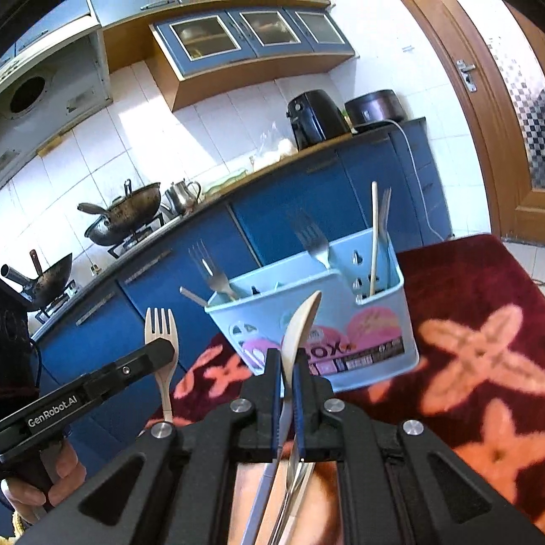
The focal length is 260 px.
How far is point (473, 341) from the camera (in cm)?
21.8
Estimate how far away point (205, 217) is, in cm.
67.0
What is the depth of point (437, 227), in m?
1.260
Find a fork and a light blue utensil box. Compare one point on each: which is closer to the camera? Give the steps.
Fork: at (165, 379), depth ≈ 16.0 cm
Light blue utensil box: at (361, 341), depth ≈ 22.8 cm
Comparison: 16.0 < 22.8
Closer: fork
